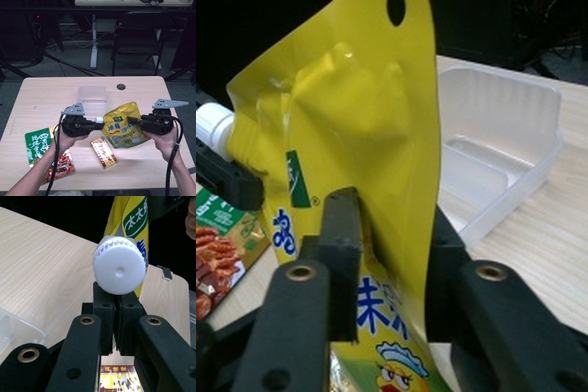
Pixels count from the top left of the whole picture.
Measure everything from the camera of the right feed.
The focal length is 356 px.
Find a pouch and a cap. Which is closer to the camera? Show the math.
Pouch: pixel (360, 123), depth ~ 9.0 cm
Cap: pixel (214, 126), depth ~ 18.2 cm
Compare the depths: 9.0 < 18.2
Closer: pouch
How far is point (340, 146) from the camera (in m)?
0.10
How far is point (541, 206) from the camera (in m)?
0.34
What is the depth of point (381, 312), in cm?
9.7
